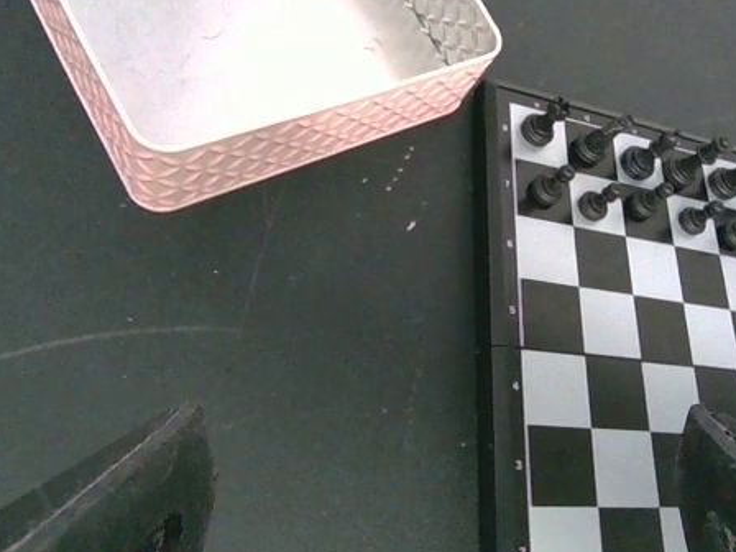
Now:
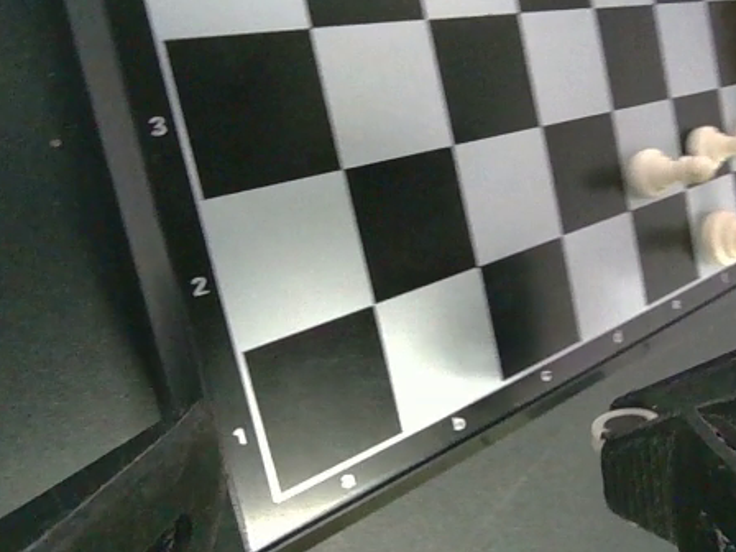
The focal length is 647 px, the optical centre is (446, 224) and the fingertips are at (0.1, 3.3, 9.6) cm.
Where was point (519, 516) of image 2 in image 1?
out of view
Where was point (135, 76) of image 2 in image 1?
[514, 439]
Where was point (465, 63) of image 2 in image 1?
[668, 459]
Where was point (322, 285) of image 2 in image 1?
out of view
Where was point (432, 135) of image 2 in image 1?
[649, 498]
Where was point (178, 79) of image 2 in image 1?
[530, 444]
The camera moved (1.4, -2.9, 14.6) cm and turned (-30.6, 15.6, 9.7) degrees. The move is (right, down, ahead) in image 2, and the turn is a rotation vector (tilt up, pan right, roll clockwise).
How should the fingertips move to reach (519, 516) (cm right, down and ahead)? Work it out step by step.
Match in image 1: out of view, so can't triangulate
Depth: about 19.3 cm
Right of the camera = (x - centre x) * depth / focal length = (519 - 446) * 19.3 / 647 = 2.2 cm
Down from the camera = (y - centre y) * depth / focal length = (516 - 224) * 19.3 / 647 = 8.7 cm
Offset = (right, down, depth) - fingertips = (2.2, 8.7, 19.3) - (0.1, 3.3, 9.6) = (2.1, 5.4, 9.7) cm
Between the fingers? no
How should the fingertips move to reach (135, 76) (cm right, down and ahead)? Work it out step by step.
Match in image 1: (514, 439)
Lens distortion: small
Corrected for the turn = (514, 439) rotated by (30.6, -15.6, -9.7) degrees = (339, 85)
Parallax in x = 339 - 135 = 204 px
Pixels from centre = 339 - 446 = -107 px
Depth = (focal length * move right - pixels from centre * move ahead) / parallax = (647 * 1.4 - (-107) * 14.6) / 204 = (905.8 - (-1562.2)) / 204 = 2468 / 204 = 12.1 cm
Right of the camera = (x - centre x) * depth / focal length = (135 - 446) * 12.1 / 647 = -5.8 cm
Down from the camera = (y - centre y) * depth / focal length = (76 - 224) * 12.1 / 647 = -2.8 cm
Offset = (right, down, depth) - fingertips = (-5.8, -2.8, 12.1) - (0.1, 3.3, 9.6) = (-5.9, -6.1, 2.5) cm
Between the fingers? no
